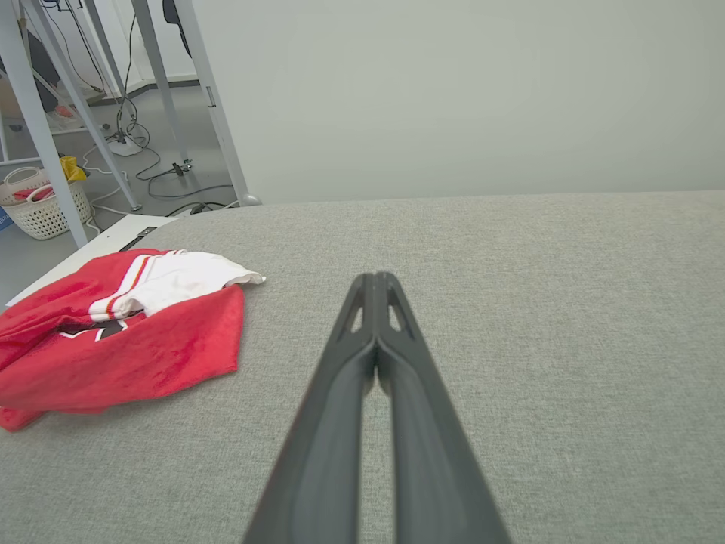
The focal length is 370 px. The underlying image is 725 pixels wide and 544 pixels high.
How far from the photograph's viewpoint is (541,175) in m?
0.64

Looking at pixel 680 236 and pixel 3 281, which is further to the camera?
pixel 3 281

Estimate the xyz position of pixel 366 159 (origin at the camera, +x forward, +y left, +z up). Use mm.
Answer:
(663, -8, 206)

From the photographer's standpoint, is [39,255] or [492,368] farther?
[39,255]

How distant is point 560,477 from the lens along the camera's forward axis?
0.20 meters

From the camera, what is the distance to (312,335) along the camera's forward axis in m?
0.29

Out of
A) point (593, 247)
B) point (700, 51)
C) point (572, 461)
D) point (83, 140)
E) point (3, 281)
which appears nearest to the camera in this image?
point (572, 461)

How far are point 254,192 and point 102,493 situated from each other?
0.61 metres

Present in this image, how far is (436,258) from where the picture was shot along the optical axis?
34.5cm

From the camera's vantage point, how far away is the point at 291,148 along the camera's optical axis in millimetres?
671

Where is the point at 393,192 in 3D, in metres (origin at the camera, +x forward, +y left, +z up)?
(0.699, -0.060, 0.153)

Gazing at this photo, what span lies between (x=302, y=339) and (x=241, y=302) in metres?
0.07

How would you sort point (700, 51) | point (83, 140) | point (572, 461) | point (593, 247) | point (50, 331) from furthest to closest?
point (83, 140), point (700, 51), point (593, 247), point (50, 331), point (572, 461)

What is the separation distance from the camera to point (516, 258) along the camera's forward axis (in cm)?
33.5

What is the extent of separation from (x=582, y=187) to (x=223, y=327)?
640 mm

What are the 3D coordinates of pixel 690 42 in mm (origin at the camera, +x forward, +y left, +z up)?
(482, -458, 320)

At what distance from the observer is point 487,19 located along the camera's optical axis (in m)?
0.50

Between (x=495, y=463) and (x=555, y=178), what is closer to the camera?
(x=495, y=463)

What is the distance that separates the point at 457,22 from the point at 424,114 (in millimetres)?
136

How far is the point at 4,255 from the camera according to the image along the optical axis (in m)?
1.11

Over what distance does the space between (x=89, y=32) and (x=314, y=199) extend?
2.07 m

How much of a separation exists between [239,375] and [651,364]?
282mm

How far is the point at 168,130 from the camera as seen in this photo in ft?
6.39
